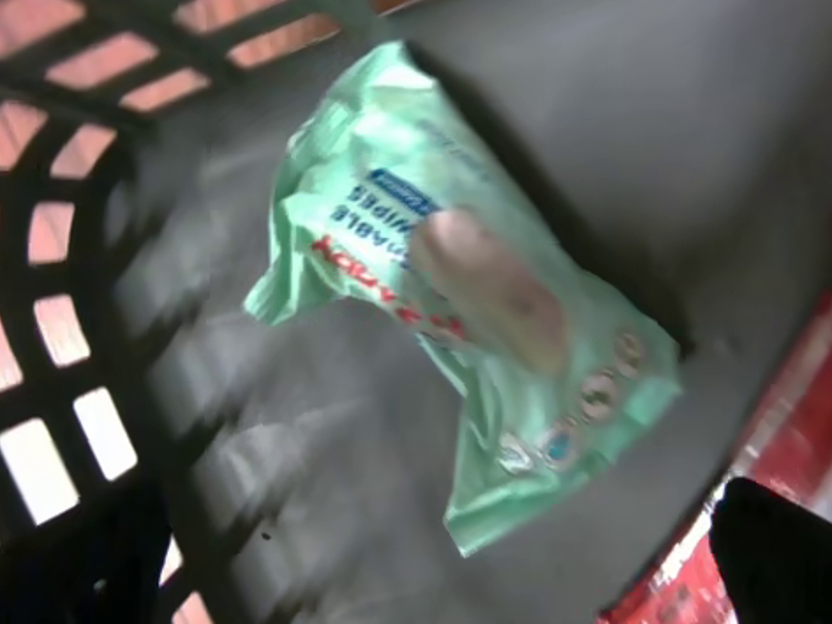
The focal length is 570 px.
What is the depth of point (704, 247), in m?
0.165
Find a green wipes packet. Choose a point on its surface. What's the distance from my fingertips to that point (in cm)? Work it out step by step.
Where the fingertips would meet: pixel (429, 510), depth ≈ 9.5 cm
Green wipes packet: pixel (409, 233), depth ≈ 14.4 cm
Forward = object depth - fingertip depth = 14.4 - 9.5 = 4.9 cm
Right of the fingertips ≈ -0.5 cm
Down from the fingertips ≈ -5.2 cm
Total distance = sqrt(forward^2 + right^2 + down^2) = sqrt(4.9^2 + (-0.5)^2 + (-5.2)^2) = 7.2 cm
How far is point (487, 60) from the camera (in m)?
0.160
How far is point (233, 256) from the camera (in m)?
0.178
